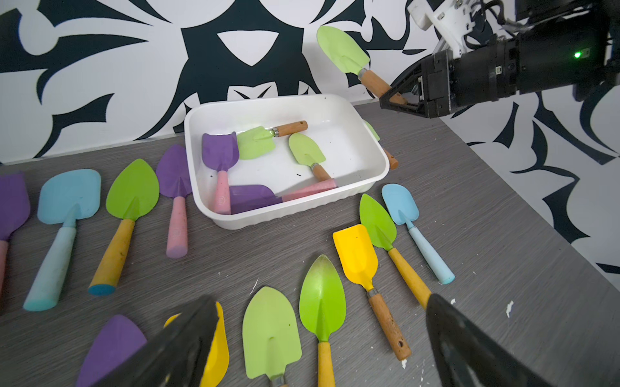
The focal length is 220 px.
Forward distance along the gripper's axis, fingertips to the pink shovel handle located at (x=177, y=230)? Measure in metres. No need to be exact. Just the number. 0.19
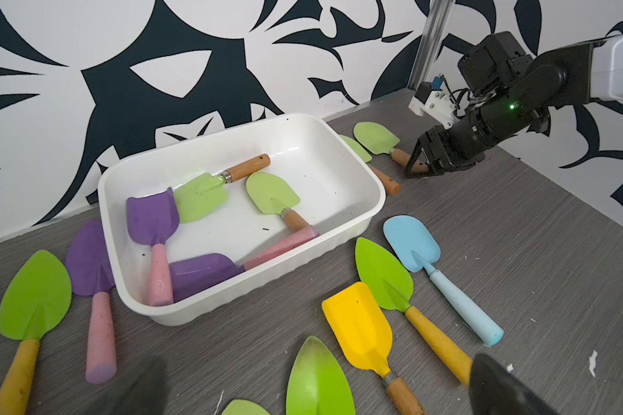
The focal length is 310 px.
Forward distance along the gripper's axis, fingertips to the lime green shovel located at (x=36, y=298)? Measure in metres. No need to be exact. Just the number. 0.22
